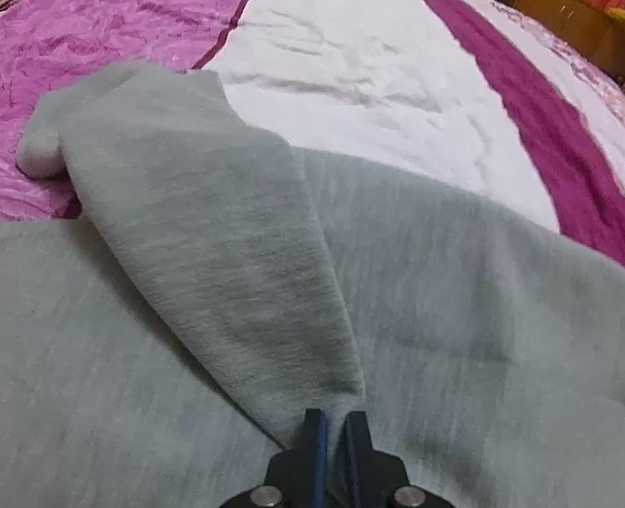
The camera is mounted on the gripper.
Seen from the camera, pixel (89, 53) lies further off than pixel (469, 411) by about 0.144 m.
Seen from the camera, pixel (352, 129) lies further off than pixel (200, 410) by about 0.129 m.
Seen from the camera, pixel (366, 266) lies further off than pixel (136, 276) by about 0.020 m.
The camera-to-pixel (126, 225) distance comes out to 0.127 m.
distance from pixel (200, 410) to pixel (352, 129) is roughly 0.194 m
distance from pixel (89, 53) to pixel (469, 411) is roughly 0.386 m
